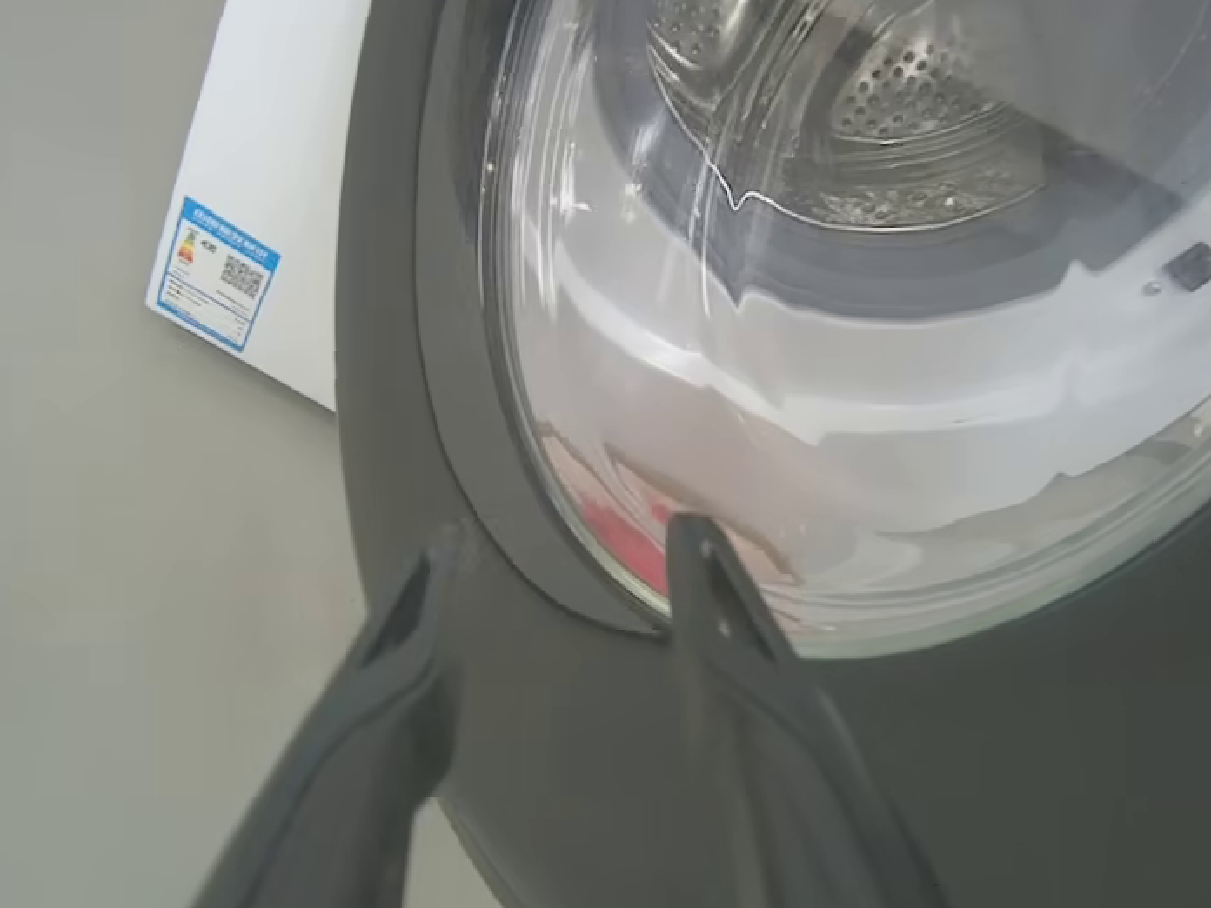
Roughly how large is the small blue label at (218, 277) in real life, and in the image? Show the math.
Actual span ≈ 8.2 cm
Edge pixels: (167, 256), (266, 298)
Apparent span = √((266 - 167)² + (298 - 256)²) = 108 px
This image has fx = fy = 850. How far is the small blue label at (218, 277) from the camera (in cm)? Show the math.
Depth = focal length · actual span / apparent span = 850 · 8.2 / 108 = 64.5 cm
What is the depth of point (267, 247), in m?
0.60
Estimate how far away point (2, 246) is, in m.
0.65
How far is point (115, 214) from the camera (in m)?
0.72
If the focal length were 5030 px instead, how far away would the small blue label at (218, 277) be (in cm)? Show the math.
Depth = focal length · actual span / apparent span = 5030 · 8.2 / 108 = 381.9 cm
